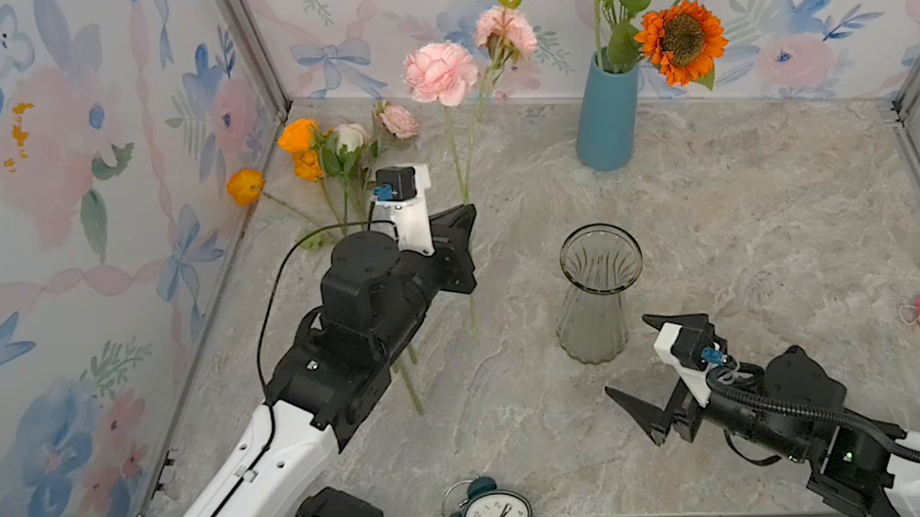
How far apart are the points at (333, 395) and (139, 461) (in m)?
0.540
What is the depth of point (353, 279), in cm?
53.8
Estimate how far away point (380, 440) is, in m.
0.855
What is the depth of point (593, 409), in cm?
87.9
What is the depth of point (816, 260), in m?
1.027
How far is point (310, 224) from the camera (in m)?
1.058
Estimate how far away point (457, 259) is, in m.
0.656
